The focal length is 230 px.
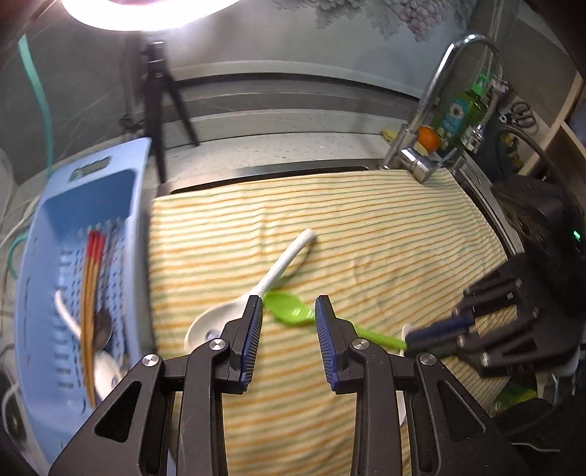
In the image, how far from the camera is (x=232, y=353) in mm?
76

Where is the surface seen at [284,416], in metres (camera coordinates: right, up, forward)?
(-0.004, -0.141, 0.145)

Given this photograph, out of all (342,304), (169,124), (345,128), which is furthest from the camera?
(345,128)

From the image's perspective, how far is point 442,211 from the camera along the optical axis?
0.301 m

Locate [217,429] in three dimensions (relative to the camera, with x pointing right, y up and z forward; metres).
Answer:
(-0.019, -0.050, 0.043)

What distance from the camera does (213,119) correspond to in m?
0.328

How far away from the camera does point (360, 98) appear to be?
15.26 inches

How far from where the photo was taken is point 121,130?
0.273 meters

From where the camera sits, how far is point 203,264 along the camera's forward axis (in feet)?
0.671

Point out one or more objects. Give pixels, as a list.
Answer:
- round white ring lamp (146, 11)
- pale blue plastic basket (73, 256)

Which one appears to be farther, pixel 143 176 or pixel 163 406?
pixel 143 176

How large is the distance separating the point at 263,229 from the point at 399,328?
17.6 cm

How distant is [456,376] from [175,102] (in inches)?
19.98

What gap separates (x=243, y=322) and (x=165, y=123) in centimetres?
36.9

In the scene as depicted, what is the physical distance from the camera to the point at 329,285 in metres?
0.215

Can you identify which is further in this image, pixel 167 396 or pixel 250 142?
pixel 250 142

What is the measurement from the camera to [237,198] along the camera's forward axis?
0.819 ft

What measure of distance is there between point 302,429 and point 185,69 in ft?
1.692
